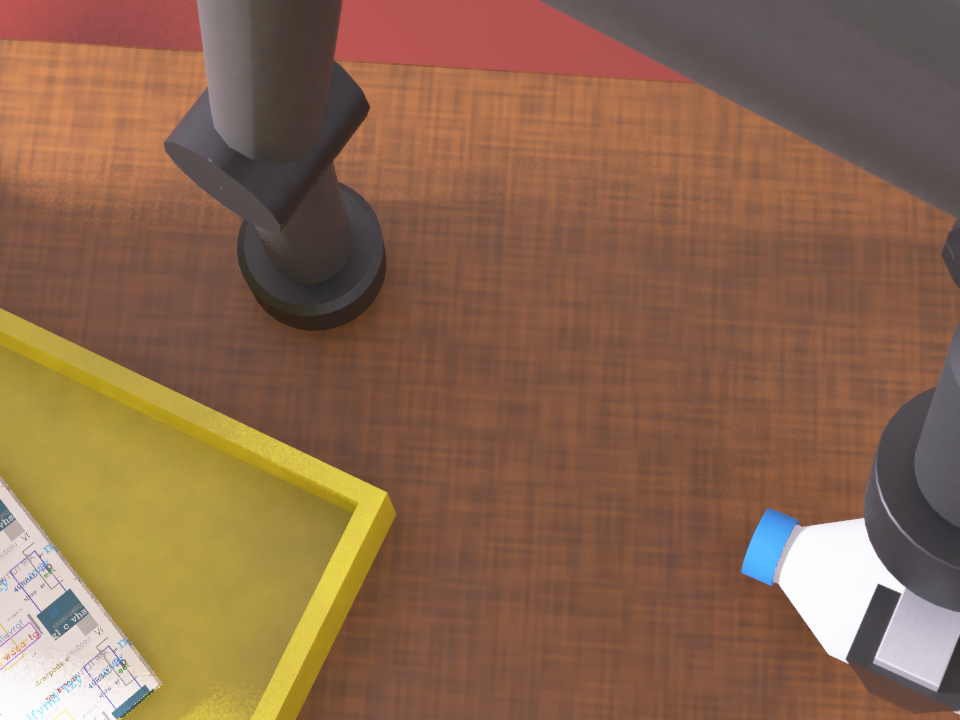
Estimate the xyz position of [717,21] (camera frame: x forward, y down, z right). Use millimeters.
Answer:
(256, -67, 47)

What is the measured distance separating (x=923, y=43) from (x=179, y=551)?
44.7cm

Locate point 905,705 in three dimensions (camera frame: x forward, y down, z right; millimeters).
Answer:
(464, 123, 152)

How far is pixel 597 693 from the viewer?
600 millimetres

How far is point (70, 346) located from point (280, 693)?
174 millimetres

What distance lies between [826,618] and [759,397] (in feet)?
0.480

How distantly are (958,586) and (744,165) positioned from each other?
12.01 inches

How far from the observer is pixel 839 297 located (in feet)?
2.122

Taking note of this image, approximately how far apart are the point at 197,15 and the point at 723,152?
42.03 inches

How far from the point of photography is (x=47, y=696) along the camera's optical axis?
1.918 feet

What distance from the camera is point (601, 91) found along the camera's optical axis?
0.672 meters

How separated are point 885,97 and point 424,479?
392 millimetres

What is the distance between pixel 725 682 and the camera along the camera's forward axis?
1.975 ft

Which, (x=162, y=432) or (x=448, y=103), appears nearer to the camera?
(x=162, y=432)

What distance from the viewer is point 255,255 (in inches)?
24.09

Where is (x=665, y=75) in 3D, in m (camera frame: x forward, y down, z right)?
(1.561, -0.342, 0.223)

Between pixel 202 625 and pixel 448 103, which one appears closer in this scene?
pixel 202 625

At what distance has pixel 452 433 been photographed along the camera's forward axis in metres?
0.628

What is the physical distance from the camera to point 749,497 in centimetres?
62.2

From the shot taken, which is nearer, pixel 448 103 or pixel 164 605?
pixel 164 605

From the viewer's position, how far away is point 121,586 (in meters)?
0.606
